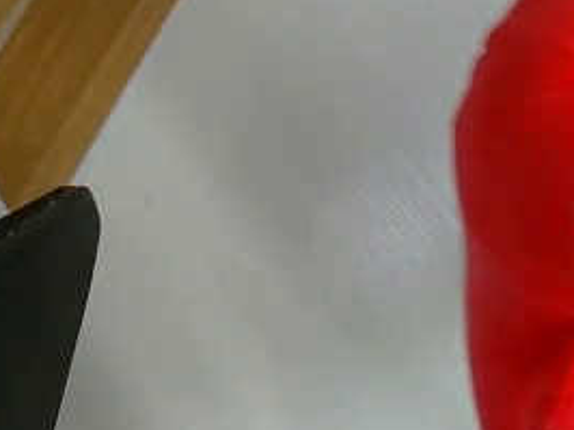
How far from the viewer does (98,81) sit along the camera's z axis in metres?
0.484

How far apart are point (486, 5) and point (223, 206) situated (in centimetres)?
22.8

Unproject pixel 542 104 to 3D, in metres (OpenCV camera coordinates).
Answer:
(0.066, -0.028, 0.214)

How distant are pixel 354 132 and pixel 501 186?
295 millimetres

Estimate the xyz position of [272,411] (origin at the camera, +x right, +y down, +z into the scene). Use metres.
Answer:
(-0.007, 0.106, 0.481)

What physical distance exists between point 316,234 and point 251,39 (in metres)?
0.127

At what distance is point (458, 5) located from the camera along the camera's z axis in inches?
21.71

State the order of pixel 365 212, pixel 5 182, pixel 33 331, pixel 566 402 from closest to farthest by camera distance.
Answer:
pixel 33 331 → pixel 566 402 → pixel 5 182 → pixel 365 212

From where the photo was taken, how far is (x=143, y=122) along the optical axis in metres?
0.496

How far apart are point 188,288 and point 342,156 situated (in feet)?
0.395

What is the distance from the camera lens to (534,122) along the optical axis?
8.49 inches

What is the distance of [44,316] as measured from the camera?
0.130 metres

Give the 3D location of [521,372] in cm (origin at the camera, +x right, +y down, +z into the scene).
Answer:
(6.9, 4.6, 25.4)

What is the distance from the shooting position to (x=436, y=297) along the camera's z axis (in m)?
0.510

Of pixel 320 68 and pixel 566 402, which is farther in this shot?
pixel 320 68

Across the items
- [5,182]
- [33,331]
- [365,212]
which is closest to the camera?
[33,331]

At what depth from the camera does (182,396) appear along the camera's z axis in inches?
18.62

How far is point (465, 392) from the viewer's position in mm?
503

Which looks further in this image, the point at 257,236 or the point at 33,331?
the point at 257,236

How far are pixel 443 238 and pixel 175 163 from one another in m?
0.168

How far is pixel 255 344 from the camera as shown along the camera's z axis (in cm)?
48.5

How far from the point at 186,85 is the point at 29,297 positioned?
0.392 meters

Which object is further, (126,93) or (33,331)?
(126,93)
